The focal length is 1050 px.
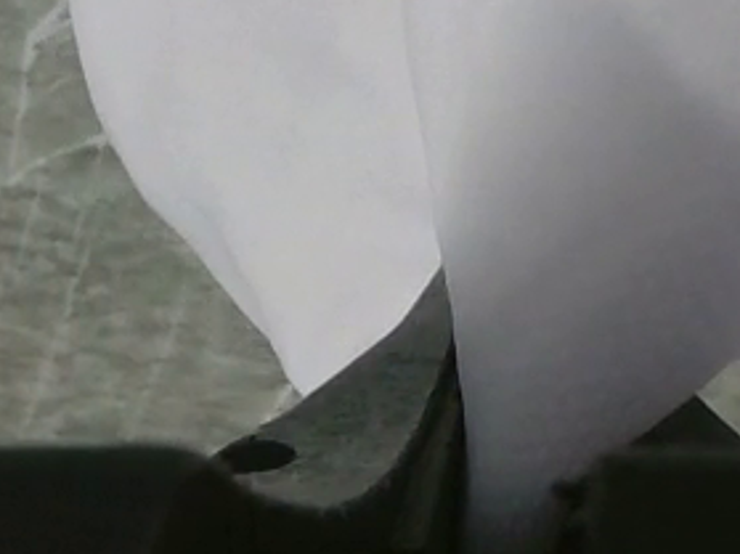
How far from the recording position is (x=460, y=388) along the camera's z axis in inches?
3.67

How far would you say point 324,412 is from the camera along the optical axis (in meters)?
0.090

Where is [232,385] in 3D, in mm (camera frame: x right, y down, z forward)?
(-43, 34, 359)

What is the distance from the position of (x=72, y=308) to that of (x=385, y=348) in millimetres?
275

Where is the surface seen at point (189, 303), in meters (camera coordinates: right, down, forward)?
(-0.054, 0.007, 0.342)

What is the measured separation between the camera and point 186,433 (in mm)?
382

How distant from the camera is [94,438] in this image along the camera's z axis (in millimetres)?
402

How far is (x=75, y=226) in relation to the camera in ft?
1.108

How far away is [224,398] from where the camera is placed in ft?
1.195

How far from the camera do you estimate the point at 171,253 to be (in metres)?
0.331

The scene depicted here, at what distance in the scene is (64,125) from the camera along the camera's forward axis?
1.029 feet

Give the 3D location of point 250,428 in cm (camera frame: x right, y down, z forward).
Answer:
(-3.8, 4.9, 36.9)

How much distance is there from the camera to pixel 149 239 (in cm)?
33.0
